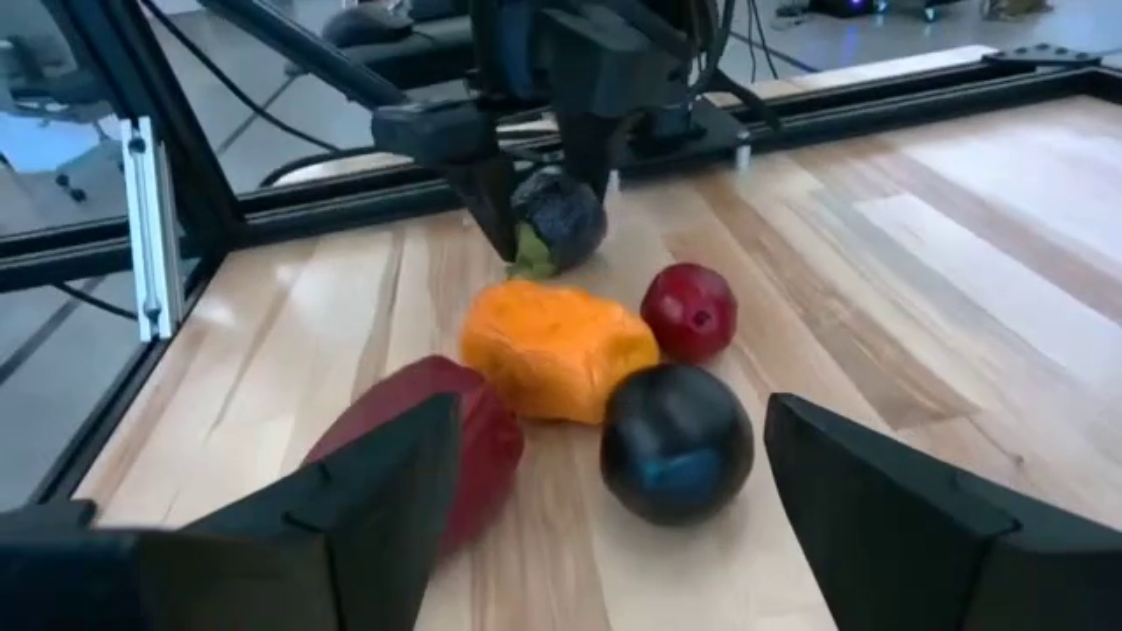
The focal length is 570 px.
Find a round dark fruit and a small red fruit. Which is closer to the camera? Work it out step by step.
Round dark fruit: pixel (681, 442), depth ≈ 18.6 cm
Small red fruit: pixel (689, 311), depth ≈ 25.9 cm
Depths: 18.6 < 25.9
Answer: round dark fruit
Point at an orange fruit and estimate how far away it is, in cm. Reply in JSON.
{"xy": [558, 351], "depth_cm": 22.6}
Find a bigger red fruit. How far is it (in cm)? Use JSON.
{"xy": [488, 453], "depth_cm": 19.8}
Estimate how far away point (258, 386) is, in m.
0.308
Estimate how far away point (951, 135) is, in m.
0.452
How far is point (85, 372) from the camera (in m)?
0.346
